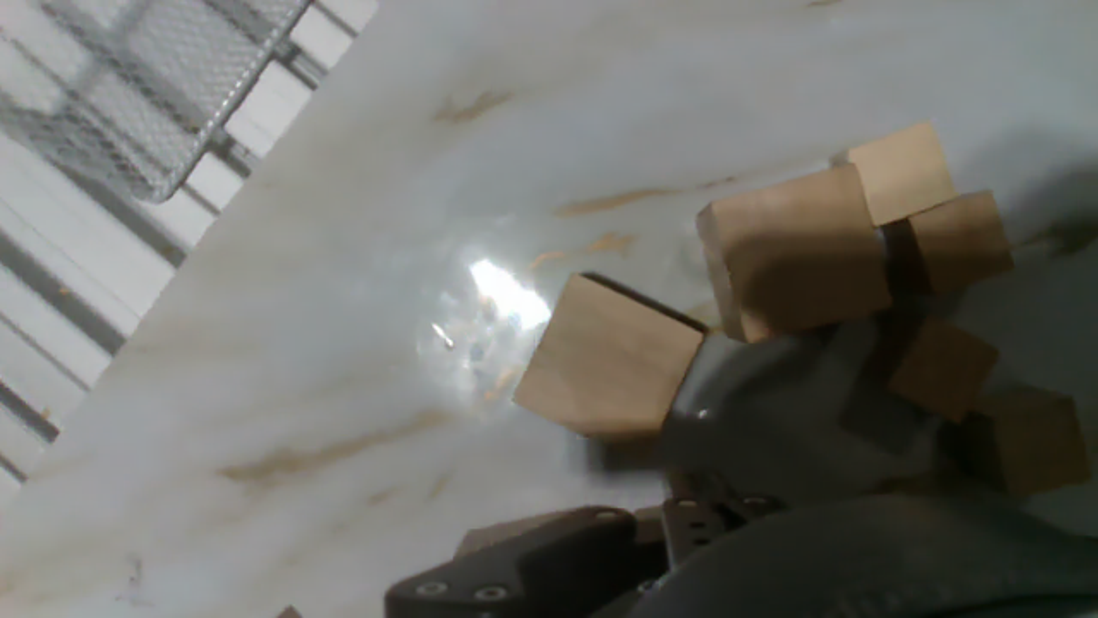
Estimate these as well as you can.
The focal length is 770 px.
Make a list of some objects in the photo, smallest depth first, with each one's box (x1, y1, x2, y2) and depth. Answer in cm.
wooden block: [697, 165, 892, 342]; 25.7 cm
wooden block: [513, 275, 703, 439]; 26.2 cm
wooden block: [957, 386, 1091, 496]; 27.1 cm
wooden block: [848, 122, 957, 227]; 27.2 cm
wooden block: [885, 191, 1014, 294]; 27.3 cm
wooden block: [866, 312, 998, 422]; 27.4 cm
white wire mesh basket: [0, 0, 311, 201]; 31.9 cm

